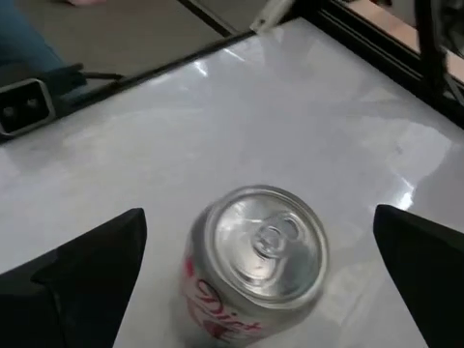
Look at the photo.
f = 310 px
What's the along-axis gap between the gripper tips and the can? A rough figure will do. Tell me briefly.
The can lies ahead of the gripper tips, along the gripper axis, by 1 cm.
